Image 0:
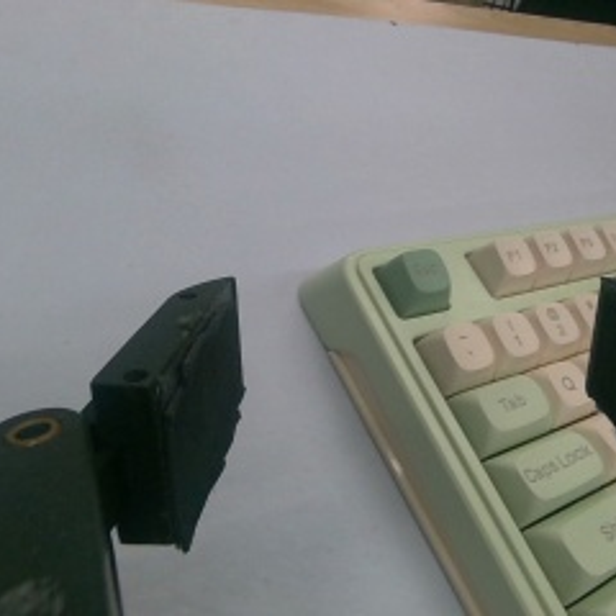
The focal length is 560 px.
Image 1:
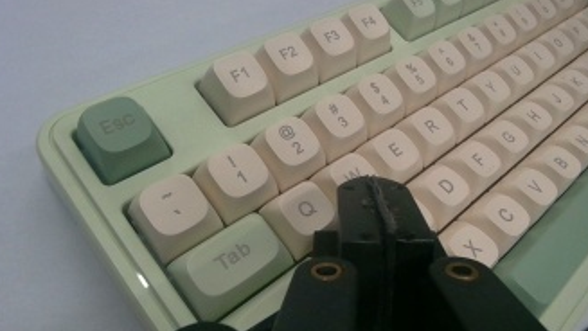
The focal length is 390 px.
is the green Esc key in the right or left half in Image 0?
right
